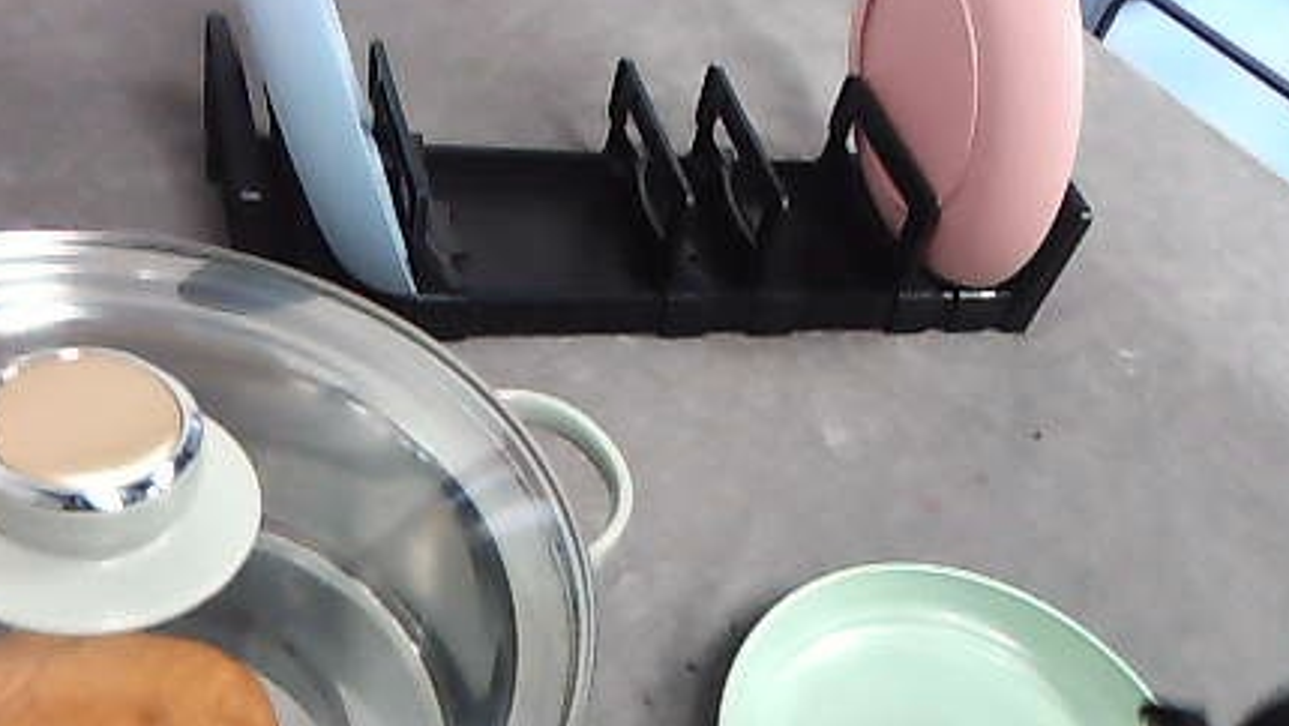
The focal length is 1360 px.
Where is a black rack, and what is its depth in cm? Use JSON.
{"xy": [637, 235], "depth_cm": 69.3}
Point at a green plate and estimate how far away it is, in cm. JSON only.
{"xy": [912, 709], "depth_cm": 55.7}
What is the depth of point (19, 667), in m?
0.347
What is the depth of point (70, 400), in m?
0.293
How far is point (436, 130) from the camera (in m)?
0.715
